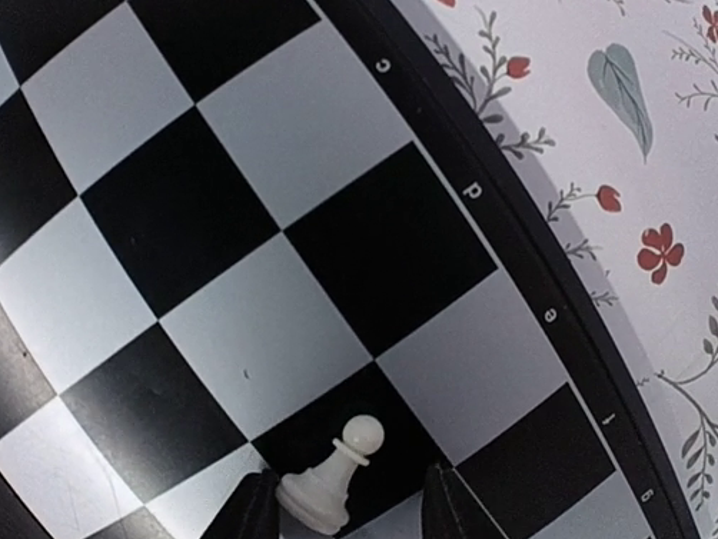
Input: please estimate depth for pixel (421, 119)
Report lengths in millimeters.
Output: 95 millimeters.
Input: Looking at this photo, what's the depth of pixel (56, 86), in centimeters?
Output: 9 centimeters.
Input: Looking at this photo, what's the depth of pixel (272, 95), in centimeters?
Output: 9 centimeters.
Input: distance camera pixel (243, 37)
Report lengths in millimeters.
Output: 90 millimeters.
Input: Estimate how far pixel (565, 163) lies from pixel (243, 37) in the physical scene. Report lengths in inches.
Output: 3 inches.
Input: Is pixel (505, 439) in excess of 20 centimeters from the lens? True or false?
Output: False.
